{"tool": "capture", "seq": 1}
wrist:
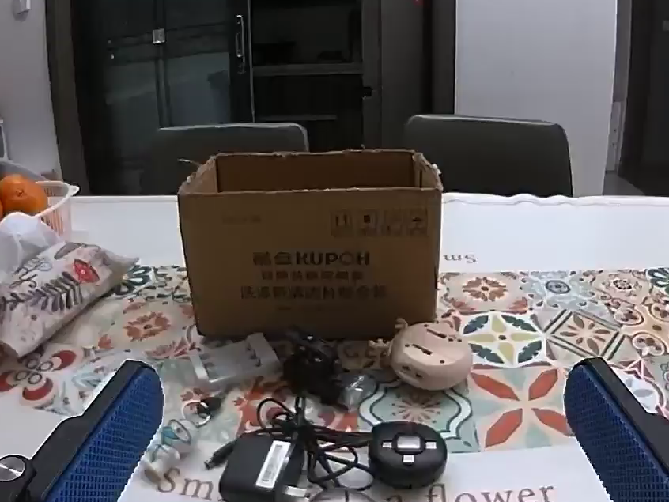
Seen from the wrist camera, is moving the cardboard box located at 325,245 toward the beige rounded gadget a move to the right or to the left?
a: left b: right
b
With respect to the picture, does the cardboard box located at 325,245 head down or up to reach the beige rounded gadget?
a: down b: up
a
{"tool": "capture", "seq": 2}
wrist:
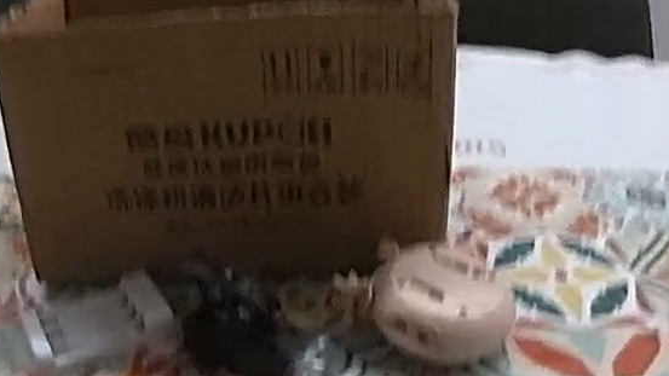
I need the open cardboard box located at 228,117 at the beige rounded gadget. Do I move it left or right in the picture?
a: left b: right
b
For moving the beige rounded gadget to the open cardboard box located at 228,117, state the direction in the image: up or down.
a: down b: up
b
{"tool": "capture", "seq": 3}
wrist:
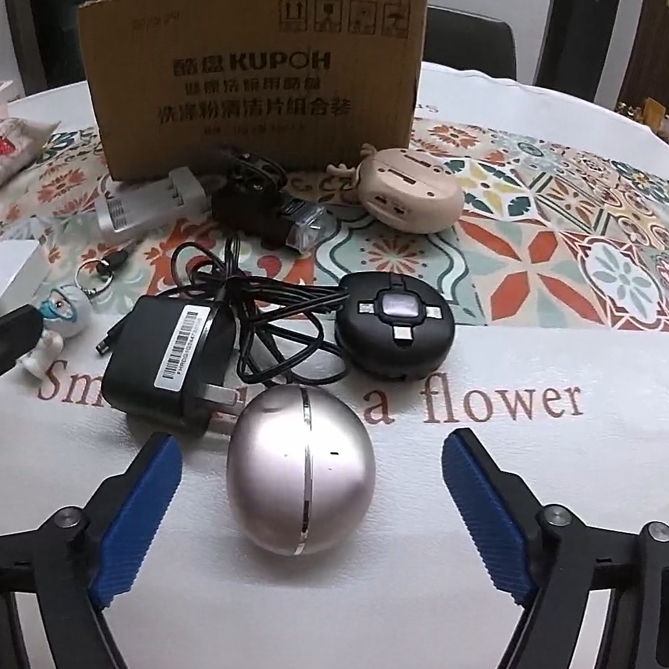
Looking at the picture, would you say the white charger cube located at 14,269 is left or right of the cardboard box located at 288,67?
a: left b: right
a
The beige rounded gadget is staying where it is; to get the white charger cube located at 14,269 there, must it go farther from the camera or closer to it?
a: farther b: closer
b
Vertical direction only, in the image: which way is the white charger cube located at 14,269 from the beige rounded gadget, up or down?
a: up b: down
a
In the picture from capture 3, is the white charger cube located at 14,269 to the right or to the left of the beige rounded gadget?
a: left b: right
a
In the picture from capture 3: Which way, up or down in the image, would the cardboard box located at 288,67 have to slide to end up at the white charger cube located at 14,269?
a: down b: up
a
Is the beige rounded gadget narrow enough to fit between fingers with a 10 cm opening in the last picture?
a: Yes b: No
a
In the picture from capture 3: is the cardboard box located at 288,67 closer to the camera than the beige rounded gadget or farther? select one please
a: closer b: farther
b
